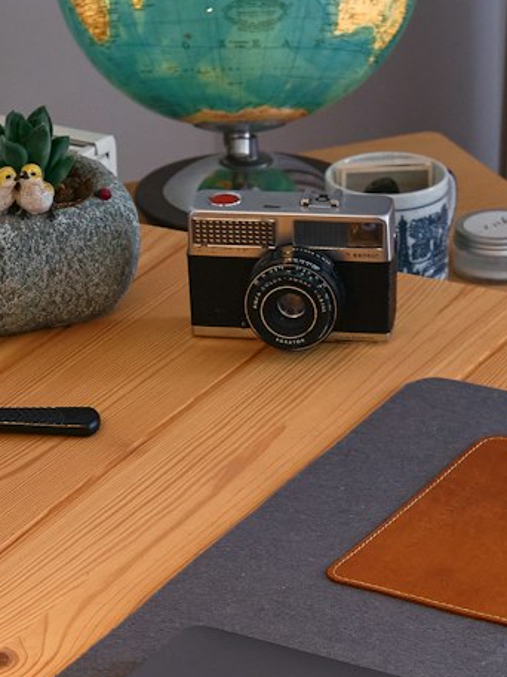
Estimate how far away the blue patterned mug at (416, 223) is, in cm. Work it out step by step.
Edges: (326, 190), (456, 190)
Real size ~ 8.7 cm
Size in the image = 456 - 326 = 130 px
Focal length ~ 2240 px
Distance = focal length * real size / size in the image = 2240 * 8.7 / 130 = 149.9 cm
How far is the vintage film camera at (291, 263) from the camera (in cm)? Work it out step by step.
Edges: (187, 272), (398, 272)
Real size ~ 12.2 cm
Size in the image = 398 - 187 = 211 px
Distance = focal length * real size / size in the image = 2240 * 12.2 / 211 = 129.5 cm
